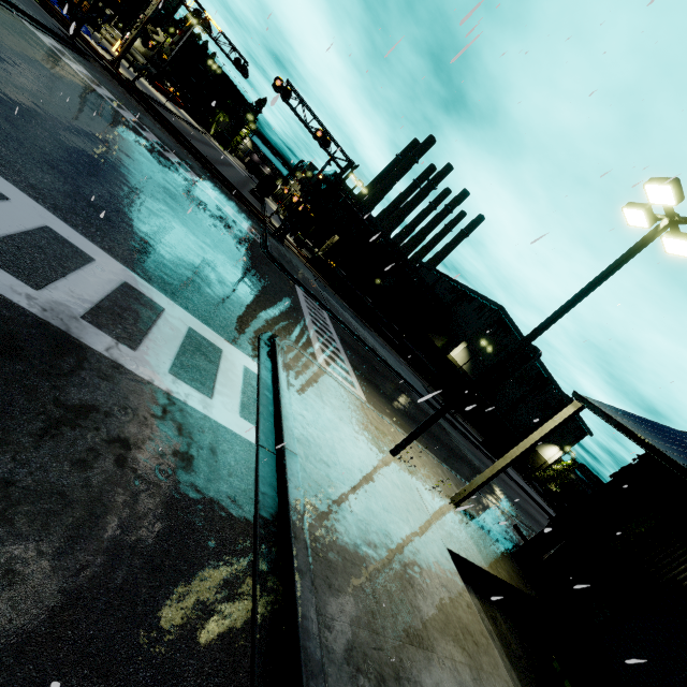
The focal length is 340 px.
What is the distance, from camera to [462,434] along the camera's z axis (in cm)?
3244

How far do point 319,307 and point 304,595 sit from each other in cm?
1892

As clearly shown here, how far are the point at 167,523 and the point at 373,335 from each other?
105ft

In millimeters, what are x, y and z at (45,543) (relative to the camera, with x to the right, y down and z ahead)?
(-2383, 1602, 2748)

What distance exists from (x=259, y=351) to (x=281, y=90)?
24.4m

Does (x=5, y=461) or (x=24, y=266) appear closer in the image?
(x=5, y=461)

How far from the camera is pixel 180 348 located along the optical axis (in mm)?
6297

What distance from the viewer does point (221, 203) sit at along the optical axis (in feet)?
73.0

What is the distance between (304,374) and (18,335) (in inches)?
251

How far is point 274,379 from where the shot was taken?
813 centimetres

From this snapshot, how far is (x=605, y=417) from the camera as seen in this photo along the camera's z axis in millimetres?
9961

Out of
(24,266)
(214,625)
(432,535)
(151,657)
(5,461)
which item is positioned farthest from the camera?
(432,535)

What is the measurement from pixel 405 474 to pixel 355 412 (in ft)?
7.58

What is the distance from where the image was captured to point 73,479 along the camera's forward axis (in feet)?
10.7

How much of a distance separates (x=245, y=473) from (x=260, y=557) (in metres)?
1.27

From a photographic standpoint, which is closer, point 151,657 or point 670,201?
point 151,657

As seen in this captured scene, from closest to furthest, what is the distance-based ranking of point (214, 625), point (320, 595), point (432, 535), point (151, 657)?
point (151, 657) → point (214, 625) → point (320, 595) → point (432, 535)

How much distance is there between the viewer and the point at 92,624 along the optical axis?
8.59 ft

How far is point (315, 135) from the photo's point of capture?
86.6ft

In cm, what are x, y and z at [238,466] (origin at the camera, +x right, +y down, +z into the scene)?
(-158, 185, 518)

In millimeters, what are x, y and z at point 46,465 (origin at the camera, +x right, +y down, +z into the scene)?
(-2737, 1124, 3168)

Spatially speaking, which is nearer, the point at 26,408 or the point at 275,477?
the point at 26,408

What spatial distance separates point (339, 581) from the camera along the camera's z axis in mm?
4645
